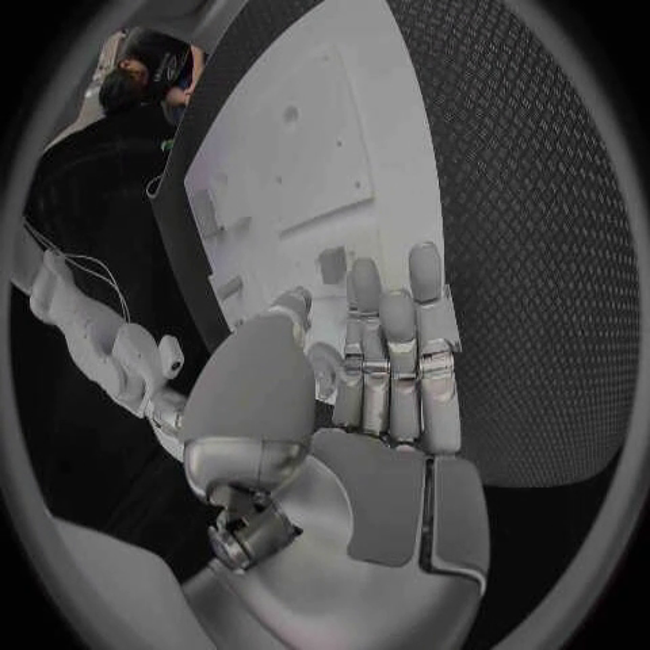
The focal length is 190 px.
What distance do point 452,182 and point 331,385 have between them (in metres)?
0.22

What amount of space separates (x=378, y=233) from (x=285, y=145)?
0.11 metres

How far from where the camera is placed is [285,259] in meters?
0.21

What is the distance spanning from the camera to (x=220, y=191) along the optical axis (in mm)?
200

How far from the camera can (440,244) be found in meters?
0.12

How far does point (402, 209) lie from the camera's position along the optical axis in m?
0.12

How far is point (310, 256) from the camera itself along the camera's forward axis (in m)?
0.19

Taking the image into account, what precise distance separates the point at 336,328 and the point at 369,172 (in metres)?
0.14

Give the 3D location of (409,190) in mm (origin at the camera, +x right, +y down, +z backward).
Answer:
(62, -80, -114)

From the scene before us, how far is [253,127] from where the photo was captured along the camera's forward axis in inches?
5.63

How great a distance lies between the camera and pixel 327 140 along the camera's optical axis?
120 mm

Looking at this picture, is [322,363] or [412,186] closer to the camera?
[412,186]

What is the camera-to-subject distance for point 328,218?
161mm

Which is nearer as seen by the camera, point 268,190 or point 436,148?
point 436,148

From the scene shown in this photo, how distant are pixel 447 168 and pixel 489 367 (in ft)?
0.49

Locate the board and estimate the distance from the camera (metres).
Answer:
[312, 121], 0.117 metres

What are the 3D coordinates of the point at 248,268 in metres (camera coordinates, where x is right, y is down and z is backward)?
(-0.111, -0.065, -0.247)

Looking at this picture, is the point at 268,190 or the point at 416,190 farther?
the point at 268,190
